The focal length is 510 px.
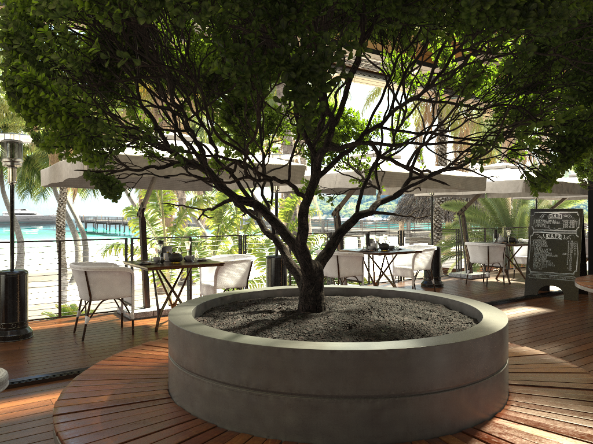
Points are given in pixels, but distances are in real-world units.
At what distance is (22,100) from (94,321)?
5.11 meters

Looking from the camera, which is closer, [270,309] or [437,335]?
[437,335]

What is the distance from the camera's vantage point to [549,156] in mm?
1954

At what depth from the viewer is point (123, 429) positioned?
1.89 metres

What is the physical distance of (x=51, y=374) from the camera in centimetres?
410

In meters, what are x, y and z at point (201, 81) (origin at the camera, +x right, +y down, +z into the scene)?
(-0.59, -0.81, 3.20)

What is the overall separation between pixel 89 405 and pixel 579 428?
6.28ft

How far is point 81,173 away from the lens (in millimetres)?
4534

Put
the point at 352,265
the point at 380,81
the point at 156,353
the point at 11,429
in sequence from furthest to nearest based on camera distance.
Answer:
the point at 352,265
the point at 380,81
the point at 11,429
the point at 156,353

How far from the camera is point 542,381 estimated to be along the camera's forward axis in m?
2.41

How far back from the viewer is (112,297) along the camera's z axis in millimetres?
5465

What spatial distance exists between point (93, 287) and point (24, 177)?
1218 inches

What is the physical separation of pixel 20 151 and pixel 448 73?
16.7 ft

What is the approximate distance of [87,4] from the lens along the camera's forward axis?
1.34 metres

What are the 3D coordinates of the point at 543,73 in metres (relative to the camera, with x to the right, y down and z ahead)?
(1.19, -0.67, 2.47)

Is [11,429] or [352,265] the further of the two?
[352,265]

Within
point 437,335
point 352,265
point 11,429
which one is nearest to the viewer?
point 437,335

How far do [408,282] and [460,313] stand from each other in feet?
23.6

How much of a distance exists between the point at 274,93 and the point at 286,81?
25.5 metres

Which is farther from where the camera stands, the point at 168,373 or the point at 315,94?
the point at 168,373

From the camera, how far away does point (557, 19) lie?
4.39 ft

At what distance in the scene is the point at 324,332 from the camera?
2.13 meters

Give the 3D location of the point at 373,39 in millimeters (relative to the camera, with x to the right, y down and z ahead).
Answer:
(434, -974, 2883)
